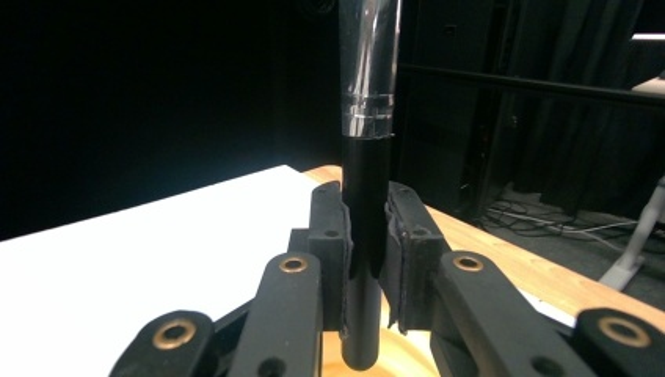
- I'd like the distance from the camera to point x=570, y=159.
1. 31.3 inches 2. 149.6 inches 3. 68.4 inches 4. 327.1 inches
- 3
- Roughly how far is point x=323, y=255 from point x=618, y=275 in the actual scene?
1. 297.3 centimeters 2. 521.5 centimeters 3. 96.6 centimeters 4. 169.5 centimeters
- 4
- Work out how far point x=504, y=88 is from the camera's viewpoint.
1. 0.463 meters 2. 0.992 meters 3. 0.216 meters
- 2
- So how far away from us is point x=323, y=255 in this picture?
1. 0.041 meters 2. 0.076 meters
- 2
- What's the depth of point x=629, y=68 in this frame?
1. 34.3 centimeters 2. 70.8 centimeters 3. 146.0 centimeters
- 3
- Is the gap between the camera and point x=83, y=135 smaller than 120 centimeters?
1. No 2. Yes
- 2
